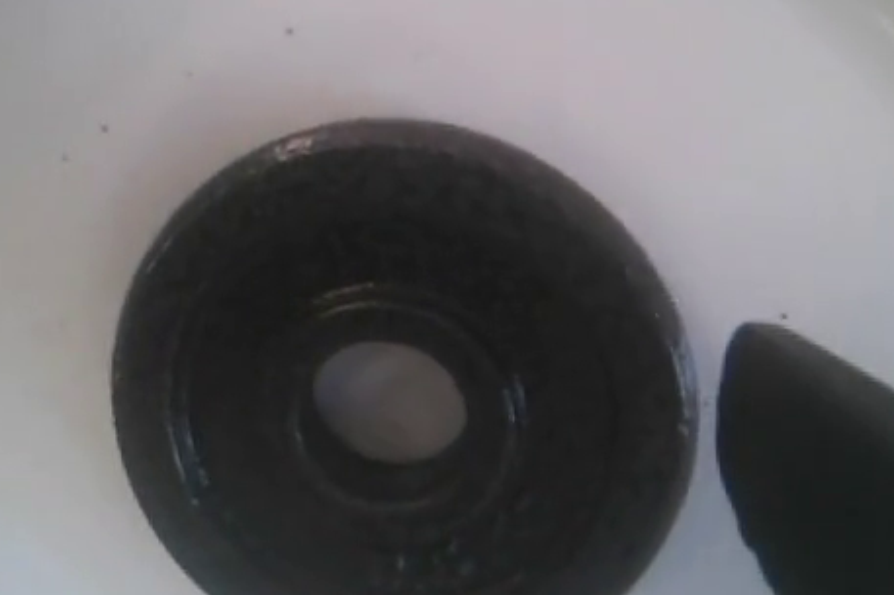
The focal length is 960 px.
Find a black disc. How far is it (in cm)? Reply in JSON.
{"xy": [423, 237], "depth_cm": 14.1}
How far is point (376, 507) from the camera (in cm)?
14.9
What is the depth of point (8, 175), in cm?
16.4
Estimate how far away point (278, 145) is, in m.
0.144
